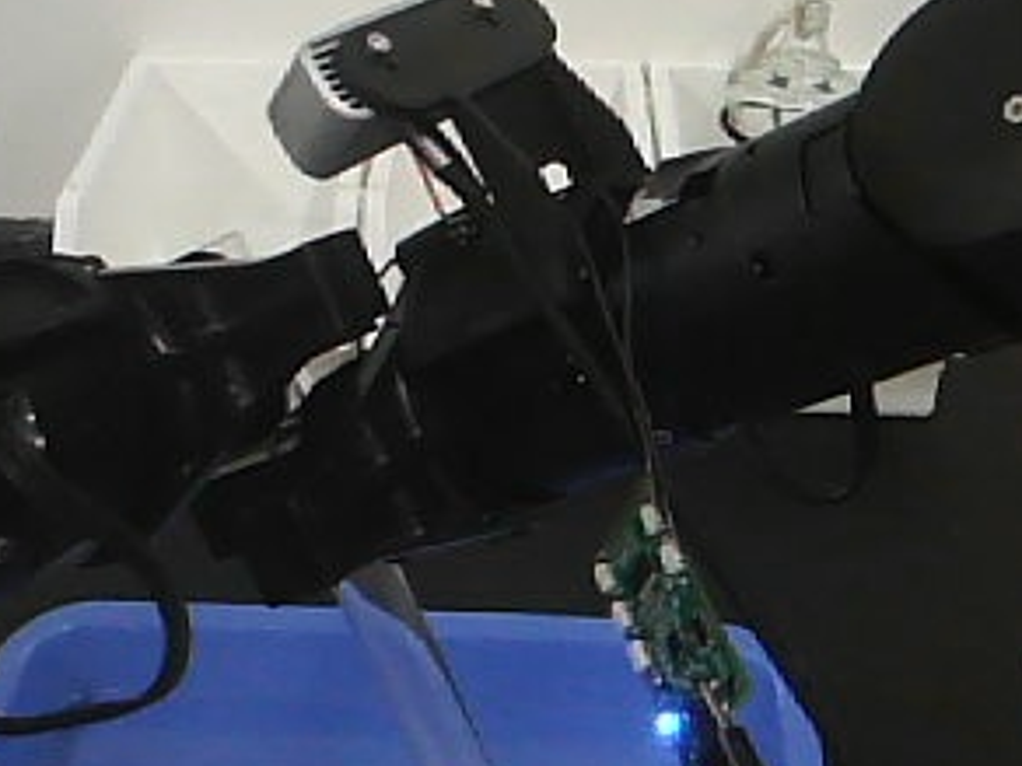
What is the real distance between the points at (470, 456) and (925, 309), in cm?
11.2
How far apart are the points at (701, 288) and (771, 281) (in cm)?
1.6
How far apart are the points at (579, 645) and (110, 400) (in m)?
0.40
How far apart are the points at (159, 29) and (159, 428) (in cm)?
70.4
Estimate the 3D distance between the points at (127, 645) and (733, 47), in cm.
51.4
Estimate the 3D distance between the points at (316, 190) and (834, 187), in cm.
77.4
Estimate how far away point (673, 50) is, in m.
1.04
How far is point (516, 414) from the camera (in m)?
0.38
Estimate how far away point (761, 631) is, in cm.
31.0
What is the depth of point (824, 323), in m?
0.33
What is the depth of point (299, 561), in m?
0.34
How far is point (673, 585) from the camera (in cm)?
32.4
